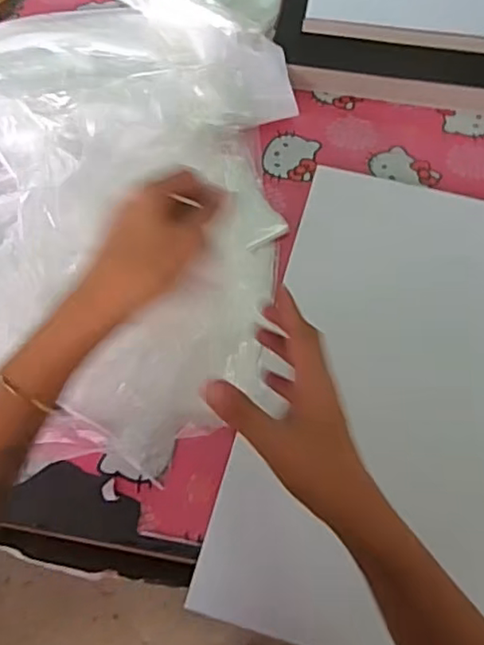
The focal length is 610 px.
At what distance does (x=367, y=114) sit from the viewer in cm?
83.3

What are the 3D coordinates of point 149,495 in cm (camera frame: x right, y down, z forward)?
(-8.7, 15.9, 59.7)

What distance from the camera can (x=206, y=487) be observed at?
0.598 metres

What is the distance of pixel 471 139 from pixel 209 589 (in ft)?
2.126

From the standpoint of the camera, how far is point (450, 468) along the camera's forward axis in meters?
0.592

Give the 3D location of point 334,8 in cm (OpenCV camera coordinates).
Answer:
(13.9, -47.4, 85.9)

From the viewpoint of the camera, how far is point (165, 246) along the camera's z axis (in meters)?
0.386

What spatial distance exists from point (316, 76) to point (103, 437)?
0.593m

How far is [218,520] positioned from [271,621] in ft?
0.312

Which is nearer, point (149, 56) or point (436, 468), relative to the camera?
point (436, 468)

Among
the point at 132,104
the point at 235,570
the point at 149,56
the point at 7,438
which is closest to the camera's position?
the point at 7,438

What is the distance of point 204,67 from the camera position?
0.807 meters

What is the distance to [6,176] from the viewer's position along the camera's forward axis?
75.9cm

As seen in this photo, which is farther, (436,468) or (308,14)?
(308,14)

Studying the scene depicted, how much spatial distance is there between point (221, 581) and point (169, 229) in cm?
33.2

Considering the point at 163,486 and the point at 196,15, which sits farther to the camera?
the point at 196,15

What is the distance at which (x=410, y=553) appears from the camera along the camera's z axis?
39.1cm

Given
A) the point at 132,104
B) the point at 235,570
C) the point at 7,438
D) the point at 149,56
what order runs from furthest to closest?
the point at 149,56, the point at 132,104, the point at 235,570, the point at 7,438

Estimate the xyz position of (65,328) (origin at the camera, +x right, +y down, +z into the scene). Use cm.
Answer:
(-10.2, 0.1, 35.7)

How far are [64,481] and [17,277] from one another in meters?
0.312

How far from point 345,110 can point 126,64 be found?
32.3 centimetres

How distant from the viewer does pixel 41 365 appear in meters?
0.365

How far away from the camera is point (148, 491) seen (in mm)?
599
